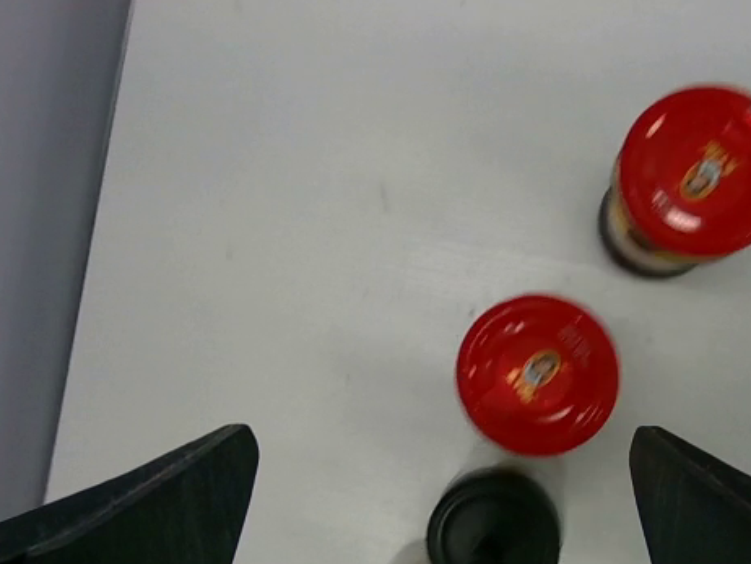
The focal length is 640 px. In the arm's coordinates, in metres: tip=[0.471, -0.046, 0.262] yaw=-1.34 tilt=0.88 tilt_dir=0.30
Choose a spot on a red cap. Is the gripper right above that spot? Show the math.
Red cap: at (535, 369)
Going straight down, the gripper lands at: (478, 406)
Error right in the picture ≈ 0.023 m
Error up in the picture ≈ 0.014 m
Picture right, in the arm's axes = (cos(yaw), sin(yaw)) = (cos(-1.34), sin(-1.34)) = (0.229, -0.973)
Picture up, in the arm's axes = (-sin(yaw), cos(yaw)) = (0.973, 0.229)
Move = error right × picture right + error up × picture up = 0.023 × (0.229, -0.973) + 0.014 × (0.973, 0.229) = (0.019, -0.019) m
Goal = tip + move = (0.471, -0.046) + (0.019, -0.019) = (0.490, -0.065) m
Distance to move = √(0.019² + (-0.019)²) = 0.027 m
Lined up (within 0.02 m)? 0.027 ≥ 0.02, so no
